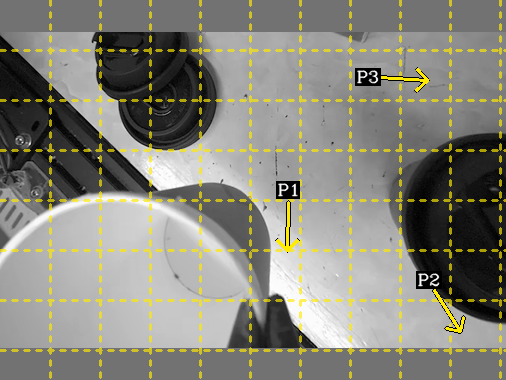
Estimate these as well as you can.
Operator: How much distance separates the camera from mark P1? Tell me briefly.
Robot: The depth at mark P1 is 30.3 cm.
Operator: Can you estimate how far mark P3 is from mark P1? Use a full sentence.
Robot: distance from mark P1 to mark P3 is roughly 18.6 cm
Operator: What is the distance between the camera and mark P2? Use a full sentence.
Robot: The distance from the camera to mark P2 is 28.3 cm.
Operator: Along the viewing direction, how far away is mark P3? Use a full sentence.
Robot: The image puts mark P3 at a depth of 26.9 cm.
